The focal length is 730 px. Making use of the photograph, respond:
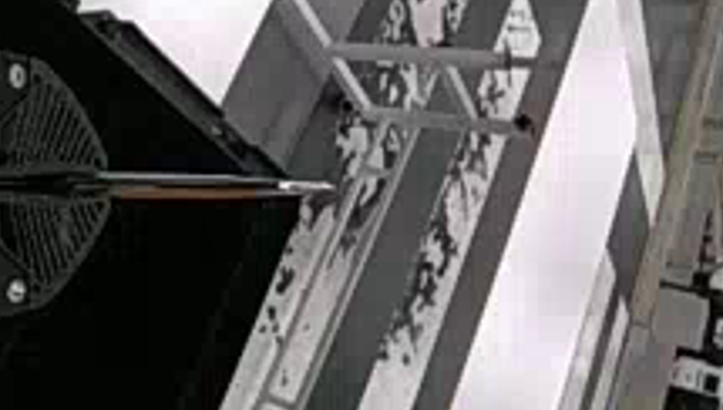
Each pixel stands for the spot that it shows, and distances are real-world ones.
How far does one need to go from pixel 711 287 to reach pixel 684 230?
55.9cm

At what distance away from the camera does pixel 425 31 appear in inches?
90.63

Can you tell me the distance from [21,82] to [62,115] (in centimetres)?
1.8

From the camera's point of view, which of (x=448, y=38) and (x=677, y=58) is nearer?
(x=448, y=38)

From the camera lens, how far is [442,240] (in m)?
2.695

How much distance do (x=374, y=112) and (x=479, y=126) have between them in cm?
29.7

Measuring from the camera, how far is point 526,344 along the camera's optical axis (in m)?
1.264

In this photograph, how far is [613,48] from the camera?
4.755 feet

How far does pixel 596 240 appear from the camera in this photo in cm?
157.9

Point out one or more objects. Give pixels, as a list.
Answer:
- screwdriver (200, 183)

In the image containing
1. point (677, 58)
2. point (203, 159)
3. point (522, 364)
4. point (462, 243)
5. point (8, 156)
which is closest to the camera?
point (8, 156)

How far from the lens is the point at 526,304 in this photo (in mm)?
1229

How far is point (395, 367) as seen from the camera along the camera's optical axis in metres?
2.546

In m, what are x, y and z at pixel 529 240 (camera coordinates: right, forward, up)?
(0.271, 1.200, -0.056)

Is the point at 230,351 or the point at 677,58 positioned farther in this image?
the point at 677,58

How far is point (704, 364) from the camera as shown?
762.0 cm

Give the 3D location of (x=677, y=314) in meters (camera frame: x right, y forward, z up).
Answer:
(2.544, 6.012, -0.877)

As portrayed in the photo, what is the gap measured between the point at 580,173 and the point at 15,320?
116.7 cm
